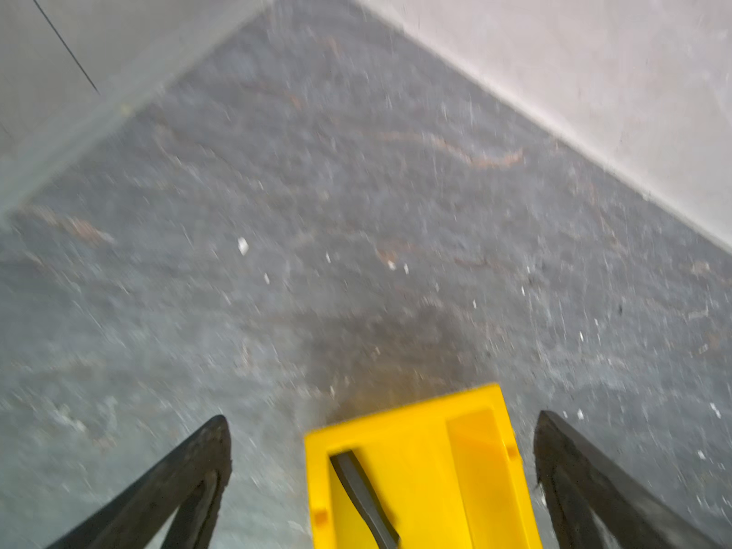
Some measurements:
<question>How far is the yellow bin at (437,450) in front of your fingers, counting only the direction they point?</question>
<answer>9.2 cm</answer>
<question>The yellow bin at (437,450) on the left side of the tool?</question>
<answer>nope</answer>
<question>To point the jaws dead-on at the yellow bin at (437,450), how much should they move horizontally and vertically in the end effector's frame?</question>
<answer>4.4 cm to the right; 14.5 cm down</answer>
